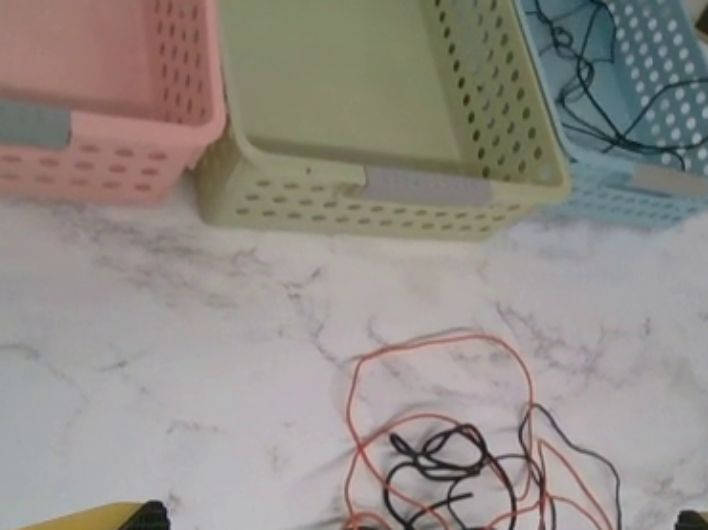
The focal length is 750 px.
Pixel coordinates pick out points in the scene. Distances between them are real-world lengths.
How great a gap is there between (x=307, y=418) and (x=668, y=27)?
473 mm

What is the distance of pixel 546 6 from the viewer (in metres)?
0.67

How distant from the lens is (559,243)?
1.783ft

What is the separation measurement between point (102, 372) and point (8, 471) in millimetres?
59

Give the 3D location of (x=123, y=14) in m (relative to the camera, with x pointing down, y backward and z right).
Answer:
(-0.142, -0.446, -0.131)

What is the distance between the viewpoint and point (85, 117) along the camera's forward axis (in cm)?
31.5

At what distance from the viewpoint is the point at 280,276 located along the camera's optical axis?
42.3 cm

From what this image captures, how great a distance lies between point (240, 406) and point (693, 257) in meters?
0.43

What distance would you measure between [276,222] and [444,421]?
149 mm

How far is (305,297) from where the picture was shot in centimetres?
42.4

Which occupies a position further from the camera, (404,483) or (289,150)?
(289,150)

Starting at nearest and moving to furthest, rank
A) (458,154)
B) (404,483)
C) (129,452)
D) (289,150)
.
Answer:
(129,452) → (404,483) → (289,150) → (458,154)

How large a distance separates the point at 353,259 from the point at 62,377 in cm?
17.7

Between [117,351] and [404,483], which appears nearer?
[117,351]

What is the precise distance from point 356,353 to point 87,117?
18.8 centimetres

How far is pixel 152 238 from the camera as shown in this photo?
1.306 ft

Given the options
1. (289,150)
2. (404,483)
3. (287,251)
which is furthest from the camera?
(289,150)

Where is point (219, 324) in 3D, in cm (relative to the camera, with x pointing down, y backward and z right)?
(3.1, -39.3, -6.9)

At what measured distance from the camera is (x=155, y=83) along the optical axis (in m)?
0.43

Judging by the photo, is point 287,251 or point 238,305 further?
point 287,251

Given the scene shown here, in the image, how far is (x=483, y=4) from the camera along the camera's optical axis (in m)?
0.52

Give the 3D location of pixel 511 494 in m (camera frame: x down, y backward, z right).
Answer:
(0.133, -0.421, 0.092)

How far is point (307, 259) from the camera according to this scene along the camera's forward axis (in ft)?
1.43
